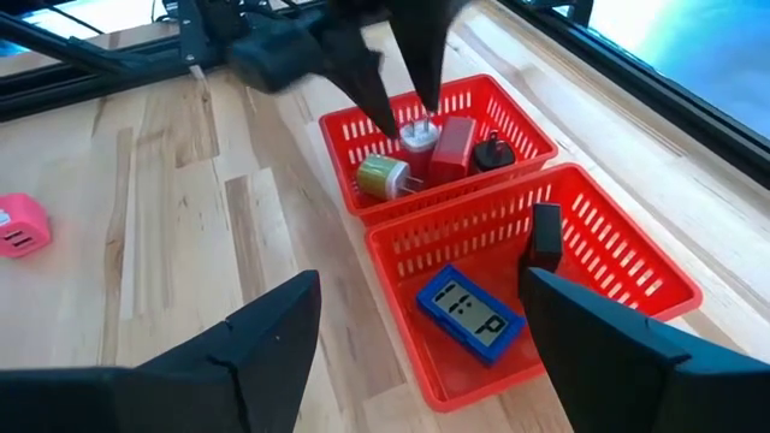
Input: Tell me the actual length of the small display. I need it in millimeters. No need to be exact. Answer in JSON.
Output: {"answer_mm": 62}
Input: Where along the depth axis is the small display, counting from the camera, in millimeters? No need to be exact. Answer in JSON.
Output: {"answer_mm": 248}
Input: How wide is the small display from the gripper's point of view, in millimeters? No need to be exact. Answer in JSON.
Output: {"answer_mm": 36}
